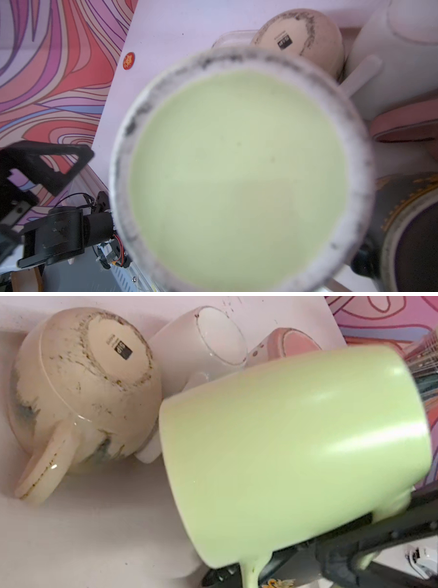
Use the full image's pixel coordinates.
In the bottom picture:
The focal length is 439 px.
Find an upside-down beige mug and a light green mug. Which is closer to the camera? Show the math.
Upside-down beige mug: pixel (84, 384), depth ~ 26.0 cm
Light green mug: pixel (287, 445), depth ~ 17.8 cm
Compare the depths: 17.8 < 26.0
Closer: light green mug
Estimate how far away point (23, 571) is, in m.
0.28
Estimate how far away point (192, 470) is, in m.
0.18
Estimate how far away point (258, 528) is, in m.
0.19
